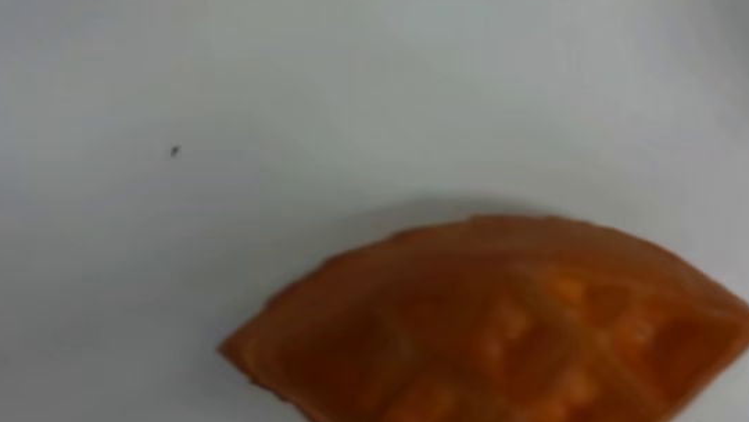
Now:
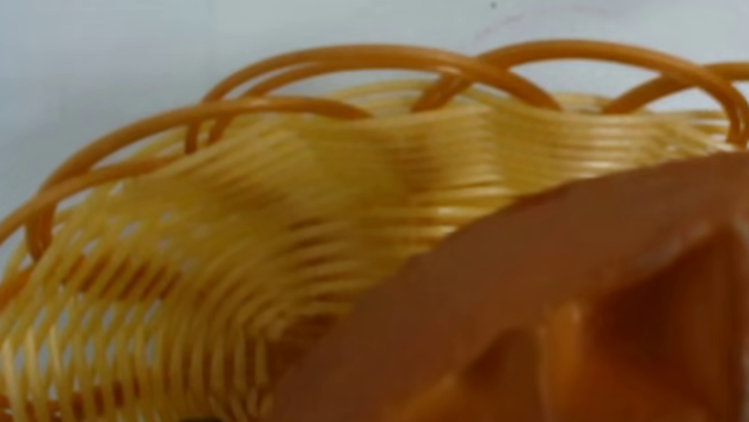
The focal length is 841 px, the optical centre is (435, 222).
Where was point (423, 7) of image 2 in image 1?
out of view
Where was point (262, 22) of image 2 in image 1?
out of view
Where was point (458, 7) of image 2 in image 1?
out of view
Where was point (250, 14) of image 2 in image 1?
out of view
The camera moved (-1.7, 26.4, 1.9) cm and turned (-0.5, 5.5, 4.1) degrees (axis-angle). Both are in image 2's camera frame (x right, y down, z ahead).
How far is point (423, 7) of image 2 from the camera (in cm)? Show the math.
In image 1: out of view, so can't triangulate
Estimated depth ≈ 16.1 cm
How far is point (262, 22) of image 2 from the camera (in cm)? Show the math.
In image 1: out of view, so can't triangulate
Estimated depth ≈ 15.6 cm
